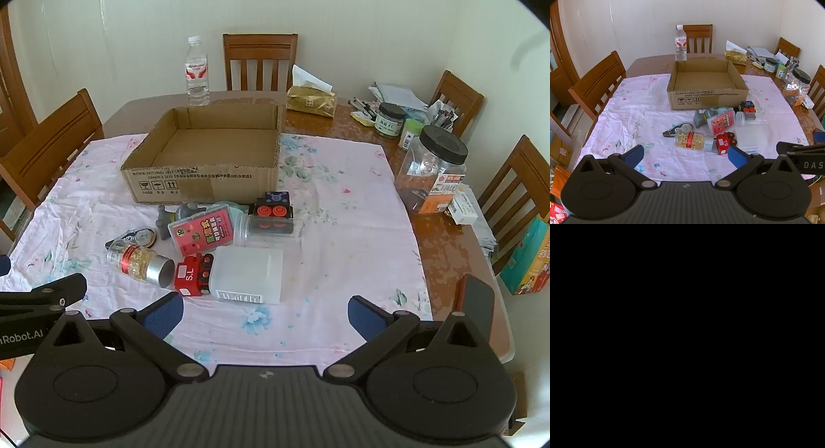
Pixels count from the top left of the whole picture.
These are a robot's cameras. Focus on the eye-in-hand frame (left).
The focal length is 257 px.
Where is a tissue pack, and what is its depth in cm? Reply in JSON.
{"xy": [311, 98], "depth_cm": 60.4}
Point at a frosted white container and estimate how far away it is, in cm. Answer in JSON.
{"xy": [249, 273], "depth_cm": 29.8}
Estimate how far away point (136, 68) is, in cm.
117.4
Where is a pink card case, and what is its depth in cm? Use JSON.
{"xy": [203, 232], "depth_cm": 34.4}
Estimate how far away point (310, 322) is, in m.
0.30
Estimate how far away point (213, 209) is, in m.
0.35
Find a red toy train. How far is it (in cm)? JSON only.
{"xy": [193, 273], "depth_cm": 30.5}
